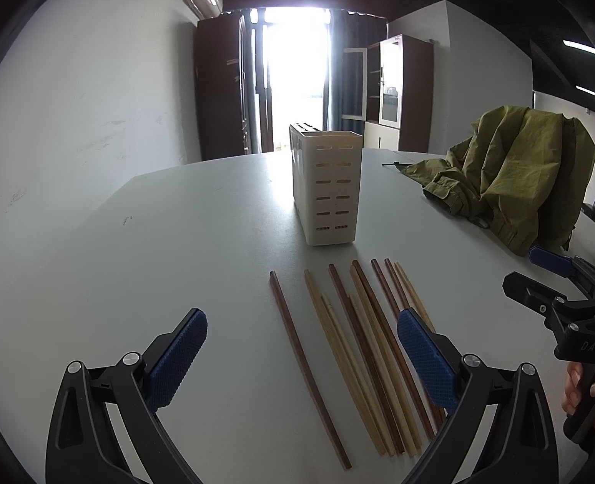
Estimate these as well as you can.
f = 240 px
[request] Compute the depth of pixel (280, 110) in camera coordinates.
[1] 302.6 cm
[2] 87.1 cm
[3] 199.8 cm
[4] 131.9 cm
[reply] [1] 302.6 cm
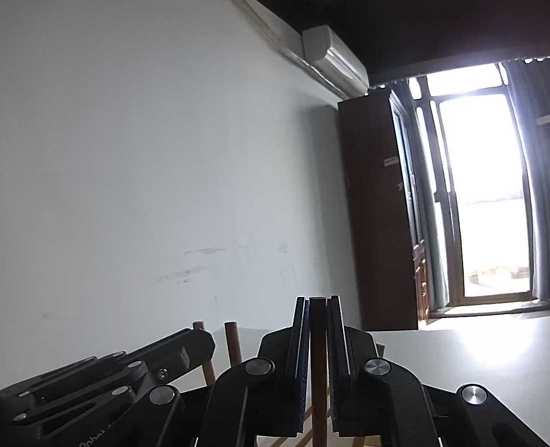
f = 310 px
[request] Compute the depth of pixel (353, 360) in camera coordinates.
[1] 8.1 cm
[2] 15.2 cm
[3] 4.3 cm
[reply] [1] 8.1 cm
